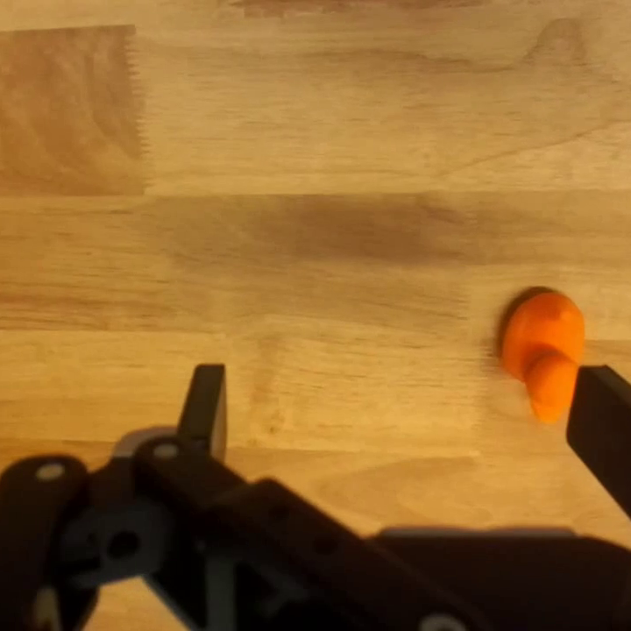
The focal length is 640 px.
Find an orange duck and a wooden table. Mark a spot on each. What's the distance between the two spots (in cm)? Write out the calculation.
Orange duck: at (543, 341), depth ≈ 29.4 cm
Wooden table: at (21, 264), depth ≈ 34.5 cm
Offset in the image plane ≈ 26.2 cm
Depth offset = 34.5 - 29.4 = 5.1 cm
Distance = √(offset in the image plane² + depth offset²) = √(26.2² + 5.1²) = 26.7 cm
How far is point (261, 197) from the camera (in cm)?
31.1
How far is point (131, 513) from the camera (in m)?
0.112
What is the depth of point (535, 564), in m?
0.090
